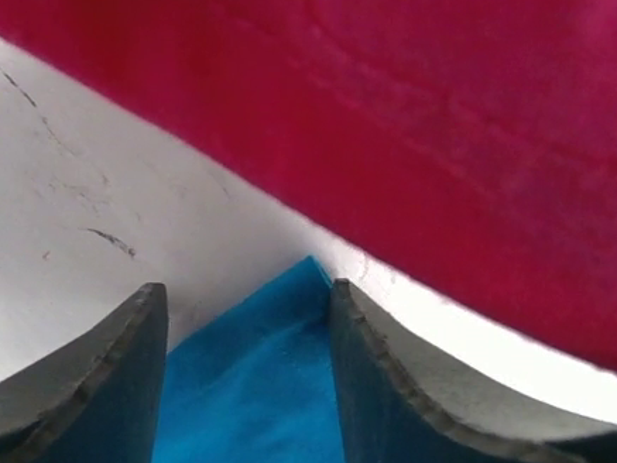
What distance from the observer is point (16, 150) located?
0.454 ft

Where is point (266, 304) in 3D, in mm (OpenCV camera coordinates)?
(-11, 18, 154)

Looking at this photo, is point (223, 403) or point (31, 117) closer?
point (31, 117)

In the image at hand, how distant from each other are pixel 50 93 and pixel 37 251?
3.9 cm

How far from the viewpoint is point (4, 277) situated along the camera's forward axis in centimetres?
14.6

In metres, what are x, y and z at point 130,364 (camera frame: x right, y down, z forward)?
(-0.030, 0.022, 0.101)

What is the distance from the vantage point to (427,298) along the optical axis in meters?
0.161

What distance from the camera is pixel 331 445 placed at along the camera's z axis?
0.169 m

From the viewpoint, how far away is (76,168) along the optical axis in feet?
0.463

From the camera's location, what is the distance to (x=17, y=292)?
14.7cm

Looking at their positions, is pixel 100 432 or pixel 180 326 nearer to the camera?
pixel 100 432

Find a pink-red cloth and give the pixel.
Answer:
(499, 61)

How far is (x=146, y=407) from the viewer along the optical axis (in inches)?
4.63

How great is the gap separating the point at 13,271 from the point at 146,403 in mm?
56

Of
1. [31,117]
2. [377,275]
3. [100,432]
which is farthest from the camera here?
[377,275]

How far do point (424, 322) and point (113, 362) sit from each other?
0.092 meters

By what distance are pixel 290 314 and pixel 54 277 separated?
0.196 ft

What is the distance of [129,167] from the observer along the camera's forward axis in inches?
5.61
